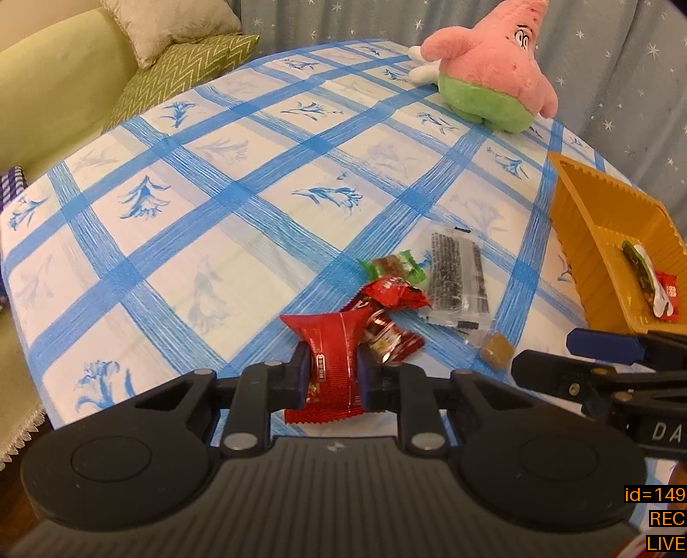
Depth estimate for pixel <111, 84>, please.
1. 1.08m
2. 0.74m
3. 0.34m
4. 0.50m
2. 0.74m
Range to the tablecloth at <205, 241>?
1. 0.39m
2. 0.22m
2. 0.22m
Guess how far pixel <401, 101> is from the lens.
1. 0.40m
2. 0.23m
1. 0.40m
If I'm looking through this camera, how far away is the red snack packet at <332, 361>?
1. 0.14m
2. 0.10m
1. 0.14m
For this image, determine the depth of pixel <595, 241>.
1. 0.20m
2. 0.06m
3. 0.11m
1. 0.20m
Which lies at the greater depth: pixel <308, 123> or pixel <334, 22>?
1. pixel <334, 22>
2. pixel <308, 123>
1. pixel <334, 22>
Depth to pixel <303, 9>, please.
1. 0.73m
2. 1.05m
1. 0.73m
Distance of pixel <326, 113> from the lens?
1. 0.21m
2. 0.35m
2. 0.35m
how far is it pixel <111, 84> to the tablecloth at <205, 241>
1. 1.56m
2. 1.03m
2. 1.03m
